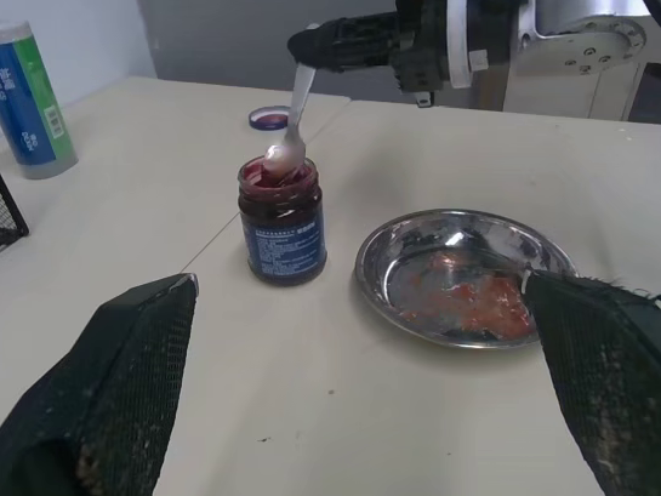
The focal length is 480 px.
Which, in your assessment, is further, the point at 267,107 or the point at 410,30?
the point at 267,107

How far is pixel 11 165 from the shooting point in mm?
518

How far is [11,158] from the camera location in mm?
534

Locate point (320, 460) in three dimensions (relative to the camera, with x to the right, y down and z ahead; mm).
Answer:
(-5, 104, 235)

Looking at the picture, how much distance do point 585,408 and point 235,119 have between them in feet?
1.96

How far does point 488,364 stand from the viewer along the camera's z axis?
0.915 feet

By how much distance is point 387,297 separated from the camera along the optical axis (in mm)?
320

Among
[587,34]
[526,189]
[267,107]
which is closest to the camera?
[587,34]

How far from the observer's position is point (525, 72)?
281 mm

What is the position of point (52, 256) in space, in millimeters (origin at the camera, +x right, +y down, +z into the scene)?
(-222, 7, 379)

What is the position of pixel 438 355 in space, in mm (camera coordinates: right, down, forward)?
(63, 64, 285)

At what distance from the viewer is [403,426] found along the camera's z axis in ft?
0.81

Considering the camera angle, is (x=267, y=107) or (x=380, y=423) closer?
(x=380, y=423)

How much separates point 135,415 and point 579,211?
415 millimetres

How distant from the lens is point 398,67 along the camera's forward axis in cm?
28.7

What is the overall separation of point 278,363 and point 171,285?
0.684 feet

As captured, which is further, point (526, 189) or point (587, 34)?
point (526, 189)

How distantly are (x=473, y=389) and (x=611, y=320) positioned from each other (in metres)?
0.21

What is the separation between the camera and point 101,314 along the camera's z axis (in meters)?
0.07

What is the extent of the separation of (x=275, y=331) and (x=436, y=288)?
0.365 feet

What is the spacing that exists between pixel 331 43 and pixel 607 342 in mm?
265

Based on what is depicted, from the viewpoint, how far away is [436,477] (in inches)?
8.91

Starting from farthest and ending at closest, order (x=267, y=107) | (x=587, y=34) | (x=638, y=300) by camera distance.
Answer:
(x=267, y=107) > (x=587, y=34) > (x=638, y=300)
